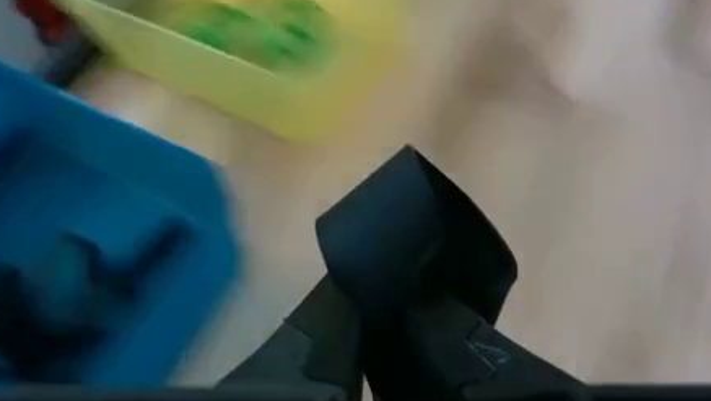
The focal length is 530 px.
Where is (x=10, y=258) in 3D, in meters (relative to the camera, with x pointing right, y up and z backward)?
(-0.187, -0.031, -0.273)

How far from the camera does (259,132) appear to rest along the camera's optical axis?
0.299 metres

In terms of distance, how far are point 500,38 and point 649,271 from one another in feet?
0.504

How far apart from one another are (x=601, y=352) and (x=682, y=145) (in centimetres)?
11.6

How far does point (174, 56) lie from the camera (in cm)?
27.4

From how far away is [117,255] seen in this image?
10.56 inches

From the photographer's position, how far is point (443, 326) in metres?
0.075

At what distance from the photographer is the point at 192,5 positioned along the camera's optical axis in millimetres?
353

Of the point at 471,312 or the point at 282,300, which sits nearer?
the point at 471,312

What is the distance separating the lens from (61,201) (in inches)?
11.29

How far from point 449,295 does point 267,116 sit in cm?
21.4

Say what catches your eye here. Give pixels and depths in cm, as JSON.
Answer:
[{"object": "blue basket", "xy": [7, 269], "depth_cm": 25.8}]

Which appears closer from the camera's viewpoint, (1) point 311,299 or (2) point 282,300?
(1) point 311,299

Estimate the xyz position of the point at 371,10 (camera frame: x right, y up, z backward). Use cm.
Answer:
(0.8, 9.8, -27.0)

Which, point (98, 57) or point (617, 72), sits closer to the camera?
point (617, 72)

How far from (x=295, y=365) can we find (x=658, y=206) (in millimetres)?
244

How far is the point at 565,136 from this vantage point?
0.915ft

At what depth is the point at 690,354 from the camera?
0.736 feet
